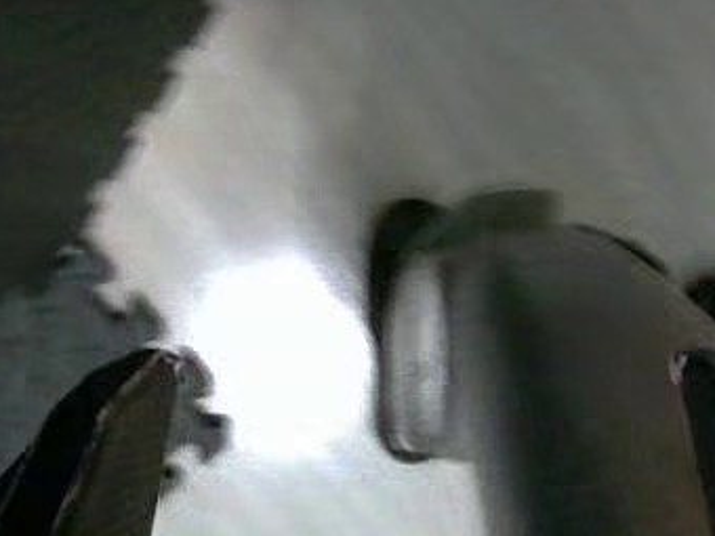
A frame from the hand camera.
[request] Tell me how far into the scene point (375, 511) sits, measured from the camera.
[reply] 61.7 cm
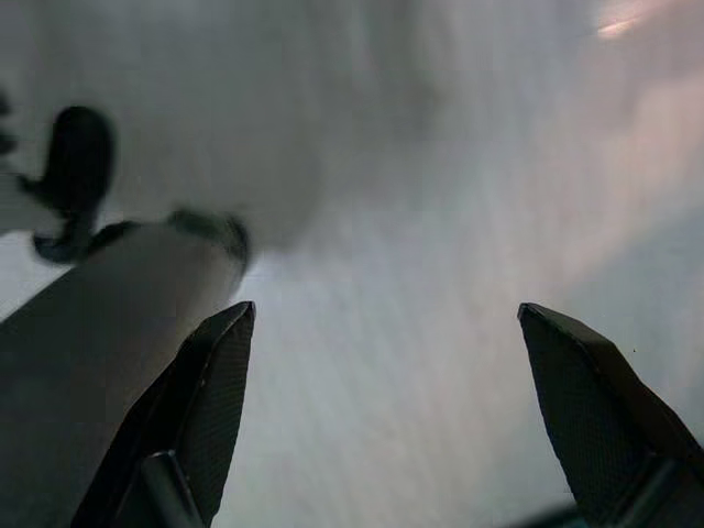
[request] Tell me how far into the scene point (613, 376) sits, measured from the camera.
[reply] 7.8 cm
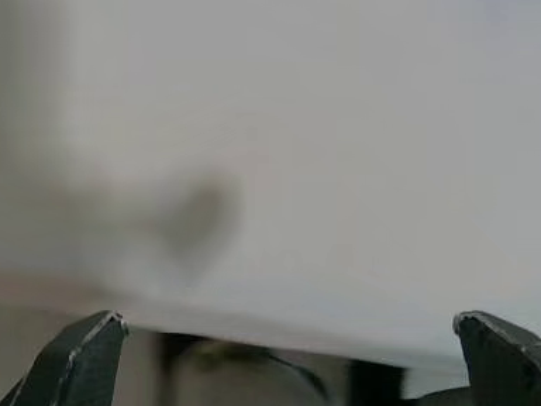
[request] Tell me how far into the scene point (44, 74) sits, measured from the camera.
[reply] 18.7 cm
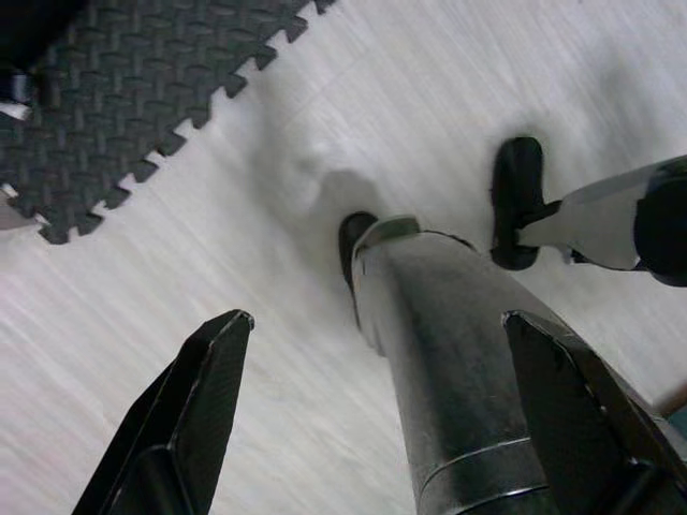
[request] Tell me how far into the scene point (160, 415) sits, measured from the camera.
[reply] 7.1 cm
